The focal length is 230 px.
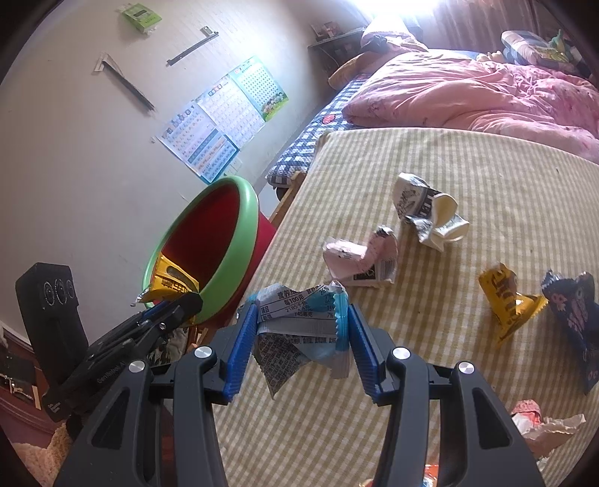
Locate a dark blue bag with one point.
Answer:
(573, 318)

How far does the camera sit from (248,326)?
0.100 metres

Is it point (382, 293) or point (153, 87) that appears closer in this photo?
point (382, 293)

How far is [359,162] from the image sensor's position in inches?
11.41

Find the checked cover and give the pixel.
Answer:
(505, 180)

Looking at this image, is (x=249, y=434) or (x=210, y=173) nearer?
(x=249, y=434)

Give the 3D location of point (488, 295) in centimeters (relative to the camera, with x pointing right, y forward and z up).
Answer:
(14.3, 13.0, -3.2)

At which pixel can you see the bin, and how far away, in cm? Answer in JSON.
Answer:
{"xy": [210, 255], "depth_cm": 45.2}

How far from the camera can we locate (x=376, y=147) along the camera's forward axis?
0.951 ft

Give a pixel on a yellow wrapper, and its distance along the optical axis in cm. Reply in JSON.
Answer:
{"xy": [170, 285], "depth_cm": 14.7}

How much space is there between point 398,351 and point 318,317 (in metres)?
0.046

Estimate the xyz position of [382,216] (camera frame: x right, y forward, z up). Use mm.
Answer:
(88, 233, 39)

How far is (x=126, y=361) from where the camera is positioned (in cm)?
9.6

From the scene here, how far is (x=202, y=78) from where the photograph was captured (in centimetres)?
121.7

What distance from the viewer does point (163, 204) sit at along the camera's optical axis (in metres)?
1.328

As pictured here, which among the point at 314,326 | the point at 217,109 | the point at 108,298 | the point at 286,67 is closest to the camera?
the point at 314,326

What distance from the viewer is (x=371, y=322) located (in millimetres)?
186

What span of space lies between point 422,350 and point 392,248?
8.9cm

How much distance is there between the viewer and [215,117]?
1.412m

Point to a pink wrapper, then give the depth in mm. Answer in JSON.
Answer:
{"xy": [359, 259], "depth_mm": 181}

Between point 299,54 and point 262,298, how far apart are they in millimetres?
2664

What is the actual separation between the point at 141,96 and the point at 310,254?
1592 millimetres
